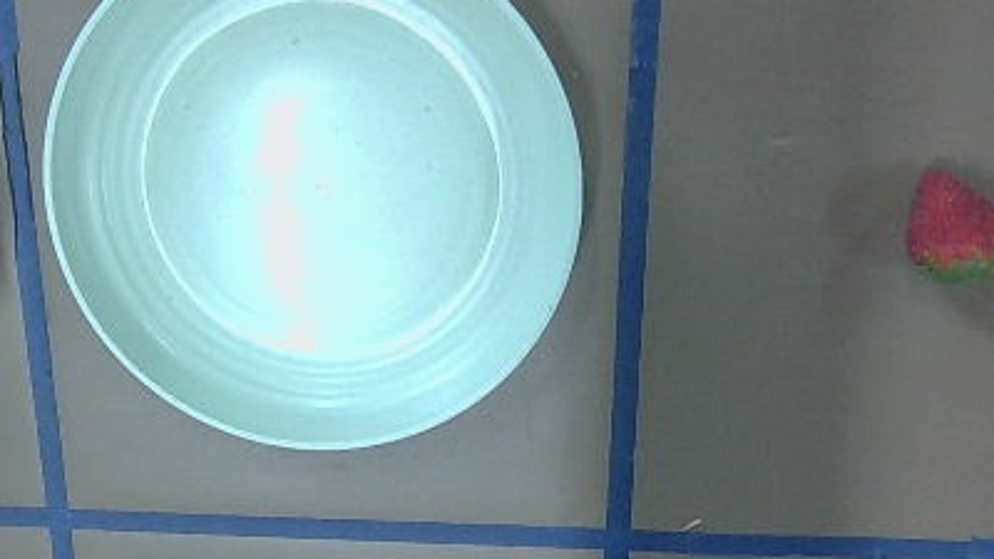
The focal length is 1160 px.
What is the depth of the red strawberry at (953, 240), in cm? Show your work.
Real size ~ 3.4 cm
Edge pixels: (944, 278), (968, 184)
Size in the image = sqrt((968 - 944)**2 + (278 - 184)**2) = 97 px
Depth = focal length * real size / size in the image = 1160 * 3.4 / 97 = 40.7 cm
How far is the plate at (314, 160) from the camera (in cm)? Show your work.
Real size ~ 19.6 cm
Edge pixels: (45, 180), (580, 180)
Size in the image = 580 - 45 = 535 px
Depth = focal length * real size / size in the image = 1160 * 19.6 / 535 = 42.5 cm
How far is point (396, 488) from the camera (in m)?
0.481
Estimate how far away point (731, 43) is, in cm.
41.0
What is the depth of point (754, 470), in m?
0.460
